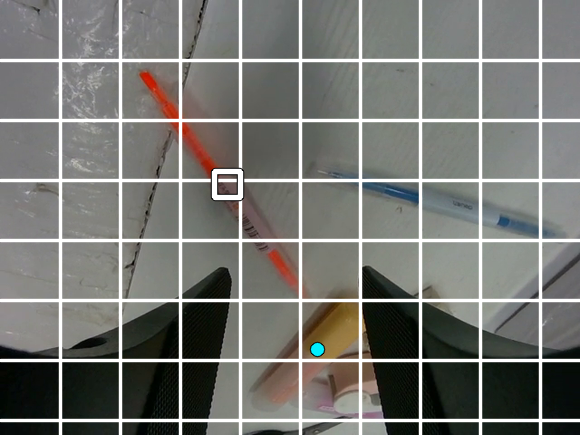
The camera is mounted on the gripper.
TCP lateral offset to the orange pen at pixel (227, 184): 3 cm to the left
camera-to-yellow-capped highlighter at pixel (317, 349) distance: 21 cm
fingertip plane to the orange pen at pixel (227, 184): 3 cm
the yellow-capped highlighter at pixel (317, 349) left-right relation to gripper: right
